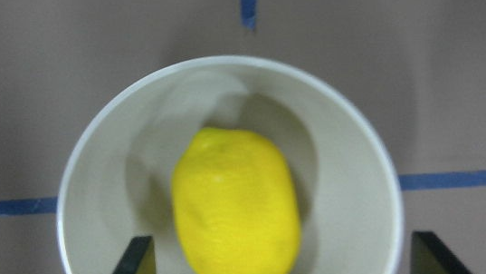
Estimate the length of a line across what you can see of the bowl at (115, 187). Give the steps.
Physical size ≈ 14.6 cm
Edges: (61, 182), (397, 182)
Apparent size = 397 - 61 = 336 px
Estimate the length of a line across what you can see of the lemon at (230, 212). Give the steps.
Physical size ≈ 6.0 cm
Edges: (175, 219), (296, 205)
Apparent size = sqrt((296 - 175)^2 + (219 - 205)^2) = 122 px
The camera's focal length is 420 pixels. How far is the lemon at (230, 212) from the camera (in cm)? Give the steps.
Distance = focal length * physical size / apparent size = 420 * 6.0 / 122 = 20.7 cm
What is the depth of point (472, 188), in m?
0.248
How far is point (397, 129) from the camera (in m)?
0.245
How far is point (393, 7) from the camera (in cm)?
23.6
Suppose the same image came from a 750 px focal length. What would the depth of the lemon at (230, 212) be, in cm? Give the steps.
Distance = focal length * physical size / apparent size = 750 * 6.0 / 122 = 36.9 cm
